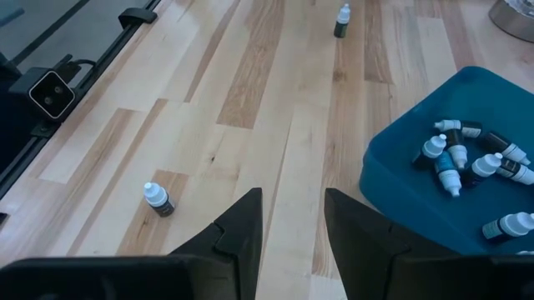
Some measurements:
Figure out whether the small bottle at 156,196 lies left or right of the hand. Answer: left
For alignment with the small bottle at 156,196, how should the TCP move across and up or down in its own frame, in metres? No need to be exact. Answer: 0.11 to the left / 0.06 down
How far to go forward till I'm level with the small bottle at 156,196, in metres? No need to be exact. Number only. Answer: 0.11
